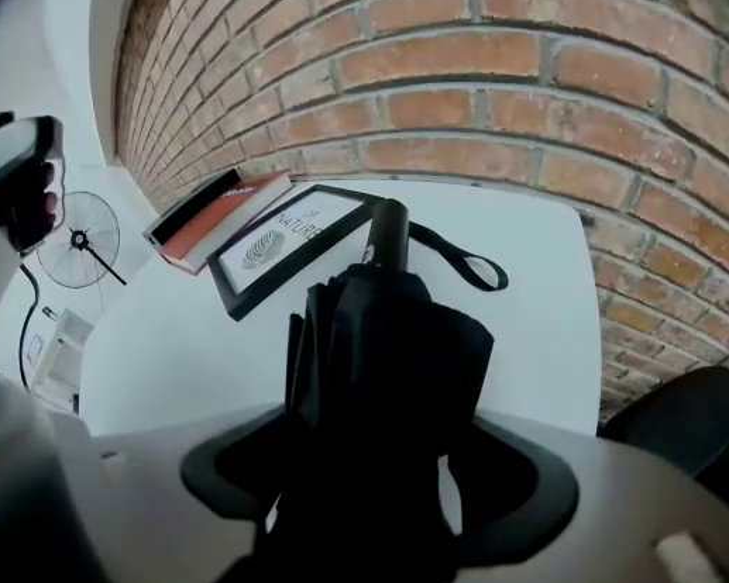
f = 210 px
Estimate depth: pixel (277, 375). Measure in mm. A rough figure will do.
In camera coordinates, pixel (277, 375) has a depth of 135 mm.
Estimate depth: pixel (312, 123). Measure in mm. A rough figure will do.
In camera coordinates, pixel (312, 123) has a depth of 291 mm.
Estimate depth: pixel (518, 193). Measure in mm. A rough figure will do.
In camera coordinates, pixel (518, 193) has a depth of 216 mm.
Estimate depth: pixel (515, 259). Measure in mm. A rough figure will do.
In camera coordinates, pixel (515, 259) has a depth of 156 mm.
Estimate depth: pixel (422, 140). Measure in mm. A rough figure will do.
In camera coordinates, pixel (422, 140) has a depth of 237 mm.
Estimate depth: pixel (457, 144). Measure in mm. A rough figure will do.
In camera coordinates, pixel (457, 144) has a depth of 218 mm.
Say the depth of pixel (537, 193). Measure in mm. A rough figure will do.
From the lens, pixel (537, 193) is about 201 mm away.
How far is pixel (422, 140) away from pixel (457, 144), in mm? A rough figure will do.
Pixel (422, 140) and pixel (457, 144) are 45 mm apart.
